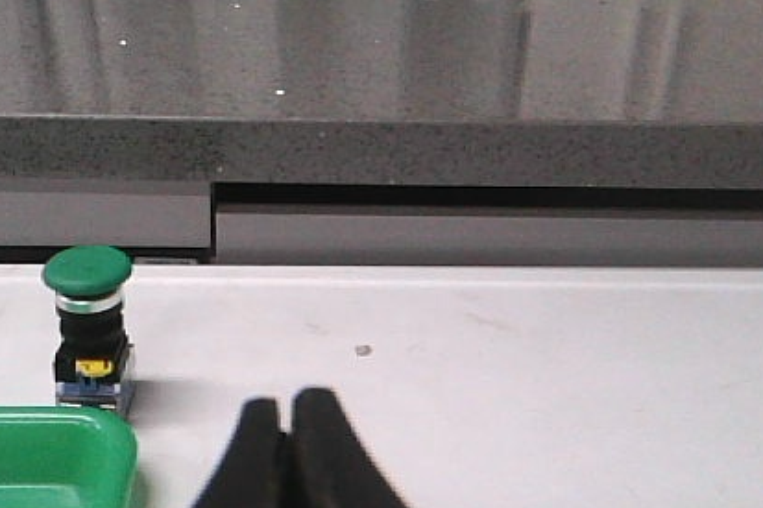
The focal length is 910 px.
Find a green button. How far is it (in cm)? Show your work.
Location: (84, 272)
Edge pixels: (43, 272), (130, 272)
Apparent span = 130 - 43 = 87 px
Physical span ≈ 3.7 cm
Depth = focal length * physical span / apparent span = 910 * 3.7 / 87 = 38.7 cm
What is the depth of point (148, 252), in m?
0.570
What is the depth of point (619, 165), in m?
0.523
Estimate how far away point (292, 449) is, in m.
0.096
